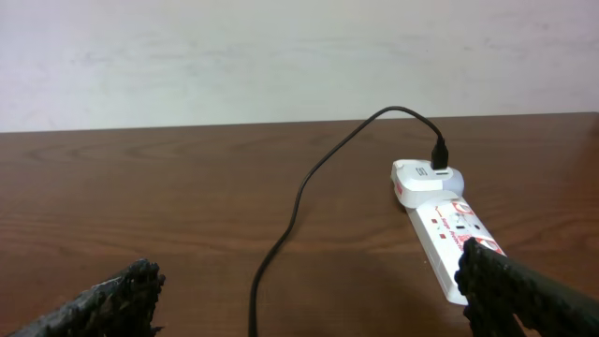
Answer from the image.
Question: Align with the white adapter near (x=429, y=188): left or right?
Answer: right

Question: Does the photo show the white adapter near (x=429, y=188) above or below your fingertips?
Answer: above

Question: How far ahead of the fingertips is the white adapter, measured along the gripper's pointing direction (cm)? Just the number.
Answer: 21.4

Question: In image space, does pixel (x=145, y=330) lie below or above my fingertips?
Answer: below

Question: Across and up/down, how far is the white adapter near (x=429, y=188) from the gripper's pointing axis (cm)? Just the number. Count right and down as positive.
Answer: (14.0, 8.4)

